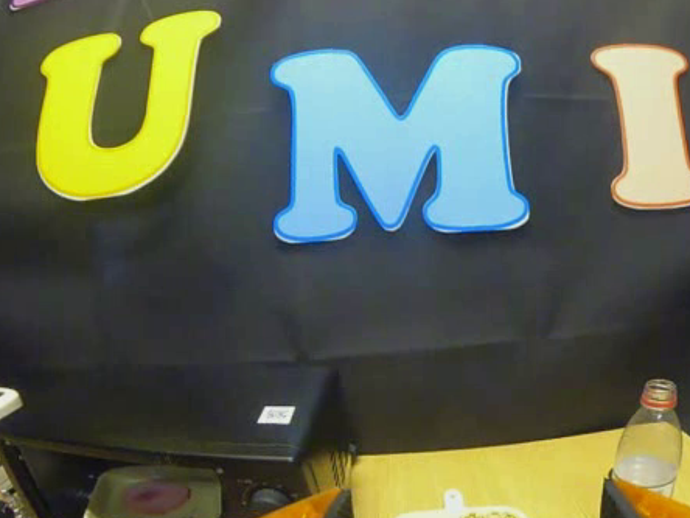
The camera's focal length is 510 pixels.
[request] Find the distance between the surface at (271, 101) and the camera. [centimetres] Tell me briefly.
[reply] About 63.5 cm.
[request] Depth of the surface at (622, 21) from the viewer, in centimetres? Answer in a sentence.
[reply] I'd say 58.6 cm.
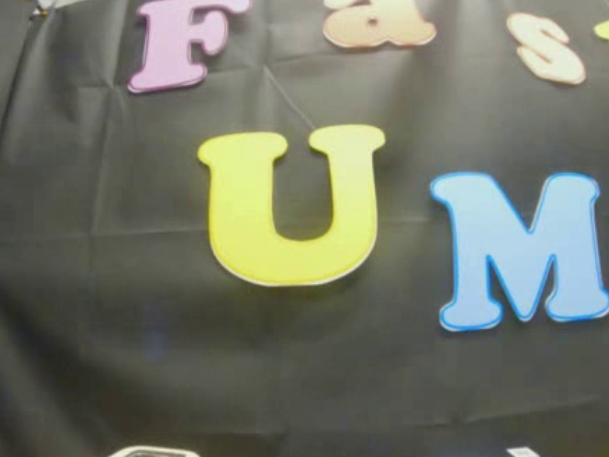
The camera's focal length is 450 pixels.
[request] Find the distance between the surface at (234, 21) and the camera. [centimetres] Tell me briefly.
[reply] About 101.2 cm.
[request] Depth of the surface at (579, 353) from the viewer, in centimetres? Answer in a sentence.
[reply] I'd say 69.9 cm.
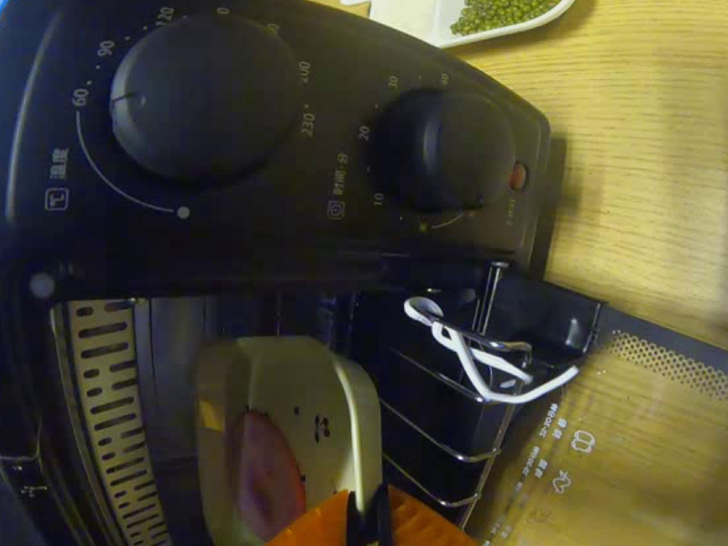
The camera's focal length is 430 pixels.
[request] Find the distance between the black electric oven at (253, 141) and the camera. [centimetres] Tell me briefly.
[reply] About 6.8 cm.
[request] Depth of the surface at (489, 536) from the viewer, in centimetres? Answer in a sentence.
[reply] I'd say 16.8 cm.
